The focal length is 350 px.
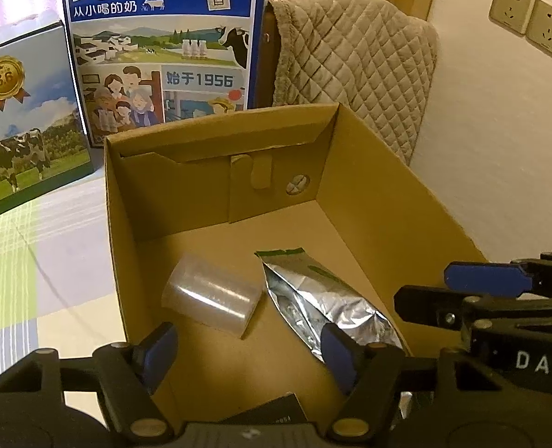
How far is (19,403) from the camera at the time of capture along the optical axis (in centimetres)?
5.1

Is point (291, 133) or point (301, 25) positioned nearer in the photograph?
point (291, 133)

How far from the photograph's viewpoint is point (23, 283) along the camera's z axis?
0.892 feet

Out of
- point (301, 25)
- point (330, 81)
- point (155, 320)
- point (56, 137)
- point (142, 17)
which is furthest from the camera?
point (330, 81)

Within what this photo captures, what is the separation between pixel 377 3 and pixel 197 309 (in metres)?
0.552

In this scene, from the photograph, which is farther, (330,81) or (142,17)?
(330,81)

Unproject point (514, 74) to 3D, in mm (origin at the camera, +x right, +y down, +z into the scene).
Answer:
(449, -285, 484)

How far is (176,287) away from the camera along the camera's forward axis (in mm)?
264

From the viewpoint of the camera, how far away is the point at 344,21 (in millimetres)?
472

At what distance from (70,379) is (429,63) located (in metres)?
0.759

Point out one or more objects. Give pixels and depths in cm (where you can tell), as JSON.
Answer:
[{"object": "cardboard box", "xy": [353, 211], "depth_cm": 33.3}, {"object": "clear plastic cup", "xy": [211, 295]}, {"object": "striped cloth", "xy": [6, 283], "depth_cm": 26.7}]

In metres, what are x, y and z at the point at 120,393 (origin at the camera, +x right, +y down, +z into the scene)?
(-0.035, 0.038, 0.066)

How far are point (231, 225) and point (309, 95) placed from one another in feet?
0.937

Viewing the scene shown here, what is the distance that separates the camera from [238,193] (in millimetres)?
331

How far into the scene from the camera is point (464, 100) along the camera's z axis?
60.9 centimetres

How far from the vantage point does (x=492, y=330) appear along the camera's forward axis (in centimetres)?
9.4

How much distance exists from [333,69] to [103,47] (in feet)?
1.142

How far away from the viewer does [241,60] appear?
33.5cm
